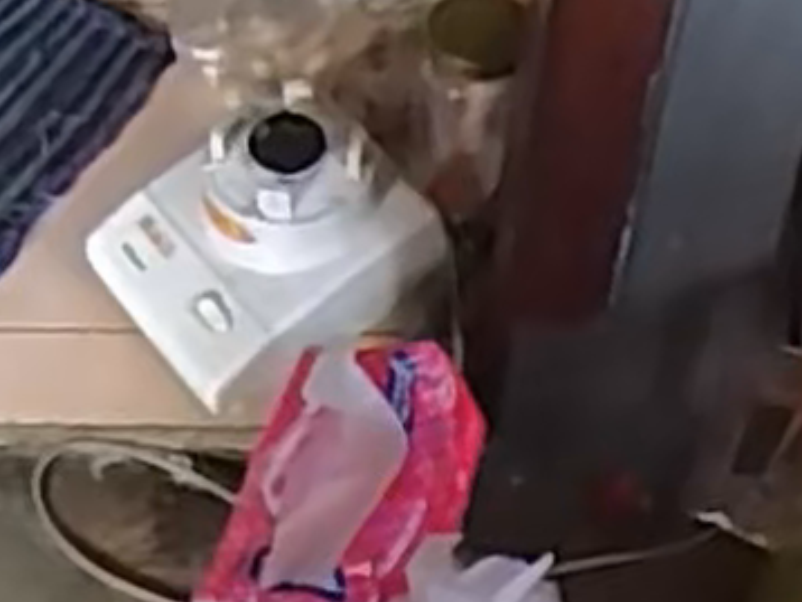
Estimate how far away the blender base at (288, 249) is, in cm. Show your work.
Edge pixels: (165, 365), (407, 179)
Actual span ≈ 17.7 cm
Apparent span = √((407 - 165)² + (365 - 179)²) = 305 px
Focal length ≈ 1750 px
Distance from the camera = focal length × actual span / apparent span = 1750 × 17.7 / 305 = 101.6 cm
